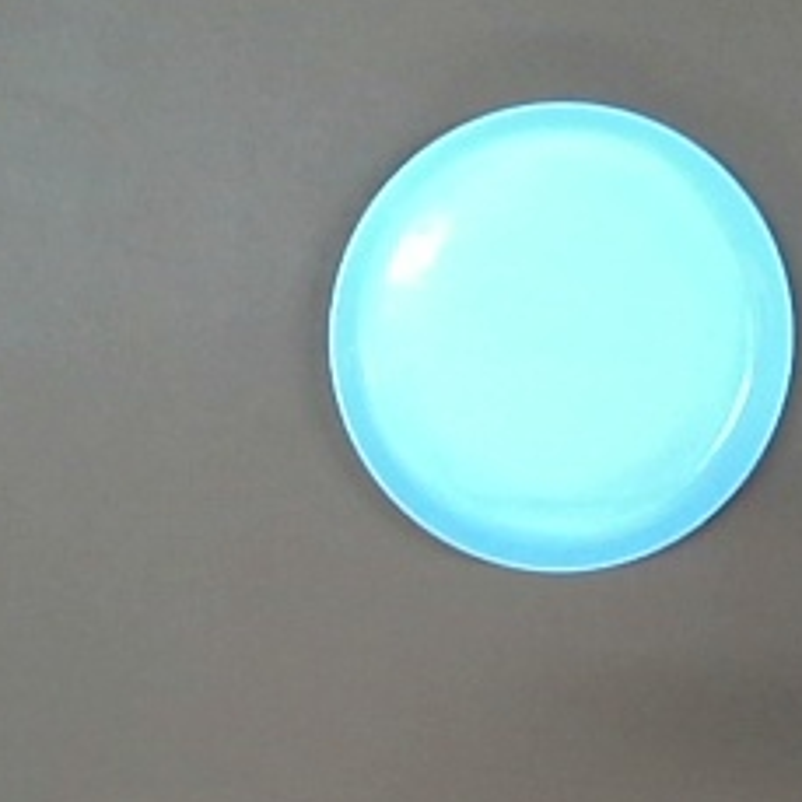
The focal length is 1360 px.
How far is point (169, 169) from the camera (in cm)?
54.9
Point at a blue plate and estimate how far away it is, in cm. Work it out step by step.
Position in the image: (562, 299)
Endpoints: (562, 103), (562, 569)
Size in the image = 569 - 103 = 466 px
True size ≈ 18.5 cm
Distance = focal length * true size / size in the image = 1360 * 18.5 / 466 = 54.0 cm
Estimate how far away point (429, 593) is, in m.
0.582
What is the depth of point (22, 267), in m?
0.557
